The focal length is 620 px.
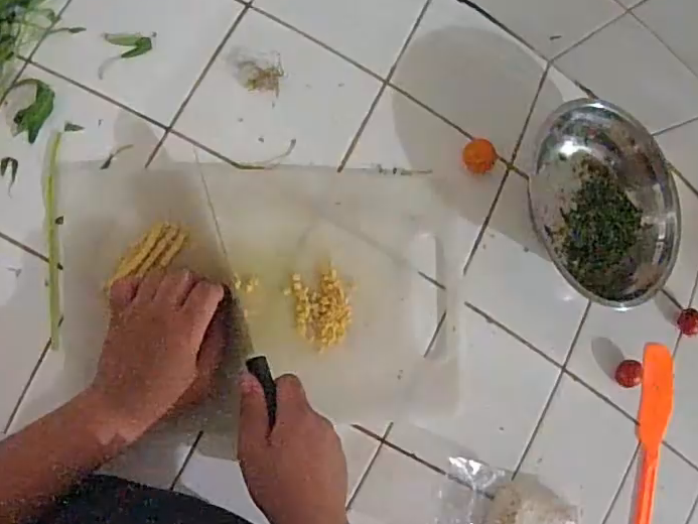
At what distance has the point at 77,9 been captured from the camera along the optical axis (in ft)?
1.716

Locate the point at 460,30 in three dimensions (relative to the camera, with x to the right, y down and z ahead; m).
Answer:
(0.129, -0.255, 0.645)

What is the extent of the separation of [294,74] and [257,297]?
21.8 cm

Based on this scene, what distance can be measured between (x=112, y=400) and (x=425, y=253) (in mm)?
317

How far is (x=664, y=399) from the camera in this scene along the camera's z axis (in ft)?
2.219

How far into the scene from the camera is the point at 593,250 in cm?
65.4

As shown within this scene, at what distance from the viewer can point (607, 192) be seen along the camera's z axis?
659mm

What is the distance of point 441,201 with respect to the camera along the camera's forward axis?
1.995ft

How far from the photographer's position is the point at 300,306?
0.549 metres

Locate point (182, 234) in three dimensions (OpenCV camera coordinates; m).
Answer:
(-0.143, -0.025, 0.523)

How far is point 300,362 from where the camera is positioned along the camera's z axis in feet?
1.782

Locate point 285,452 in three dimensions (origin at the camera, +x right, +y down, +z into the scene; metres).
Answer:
(-0.046, 0.145, 0.455)

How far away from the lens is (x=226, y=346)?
1.606ft

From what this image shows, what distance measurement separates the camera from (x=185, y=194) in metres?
0.529
